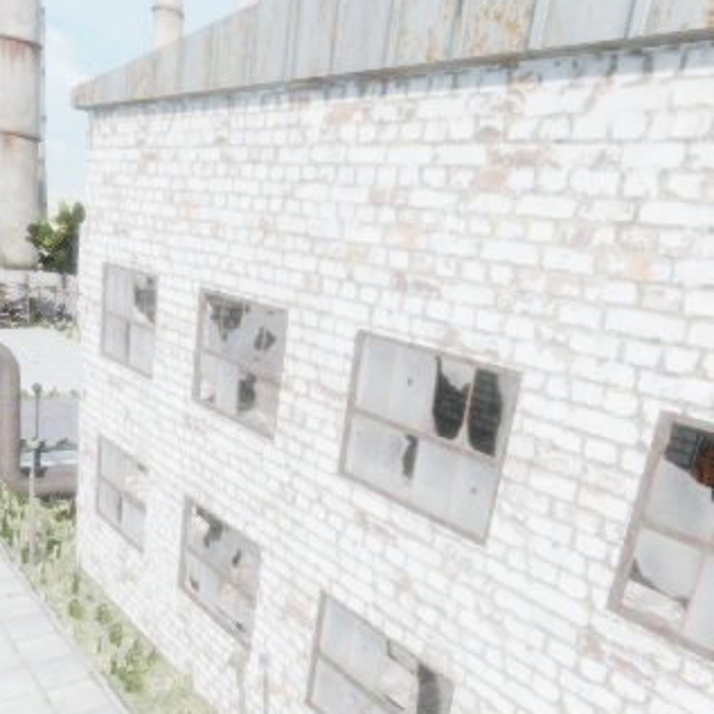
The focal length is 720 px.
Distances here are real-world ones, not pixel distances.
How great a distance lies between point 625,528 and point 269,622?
22.7ft

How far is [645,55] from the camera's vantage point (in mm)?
7225

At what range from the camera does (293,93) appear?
11378 mm

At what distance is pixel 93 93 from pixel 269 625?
1161 centimetres

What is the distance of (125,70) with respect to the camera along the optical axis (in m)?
15.1

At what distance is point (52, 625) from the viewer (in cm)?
1540

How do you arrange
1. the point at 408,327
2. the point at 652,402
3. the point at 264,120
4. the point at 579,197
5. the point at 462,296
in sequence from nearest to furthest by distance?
1. the point at 652,402
2. the point at 579,197
3. the point at 462,296
4. the point at 408,327
5. the point at 264,120

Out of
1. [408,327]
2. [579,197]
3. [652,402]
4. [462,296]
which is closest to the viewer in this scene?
[652,402]

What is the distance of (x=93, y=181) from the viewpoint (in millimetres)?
17170

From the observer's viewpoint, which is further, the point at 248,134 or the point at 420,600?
the point at 248,134

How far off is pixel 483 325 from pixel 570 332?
1.17m

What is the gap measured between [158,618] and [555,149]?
12271 mm

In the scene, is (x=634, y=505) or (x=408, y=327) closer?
(x=634, y=505)

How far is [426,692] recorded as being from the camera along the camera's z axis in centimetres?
1409

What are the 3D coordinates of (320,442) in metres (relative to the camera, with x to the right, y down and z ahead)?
(-0.54, 1.34, 10.74)

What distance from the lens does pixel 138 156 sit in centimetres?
1539

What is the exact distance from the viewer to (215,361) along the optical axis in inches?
793

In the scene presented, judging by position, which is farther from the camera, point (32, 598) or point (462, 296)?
point (32, 598)

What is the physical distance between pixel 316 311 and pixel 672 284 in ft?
17.5

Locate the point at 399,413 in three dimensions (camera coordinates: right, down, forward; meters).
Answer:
(1.24, 1.75, 20.87)

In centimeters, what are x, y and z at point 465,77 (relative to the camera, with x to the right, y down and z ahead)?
(122, -304, 888)

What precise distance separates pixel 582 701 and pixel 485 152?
6.13 m

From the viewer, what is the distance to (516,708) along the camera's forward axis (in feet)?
25.6
